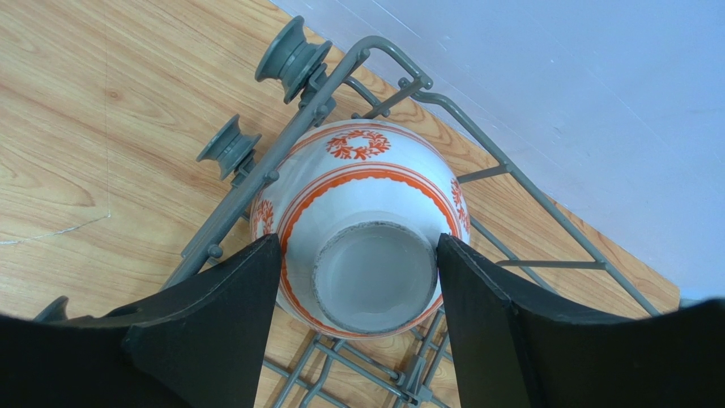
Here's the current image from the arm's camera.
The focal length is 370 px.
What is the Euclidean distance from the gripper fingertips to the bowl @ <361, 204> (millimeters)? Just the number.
21
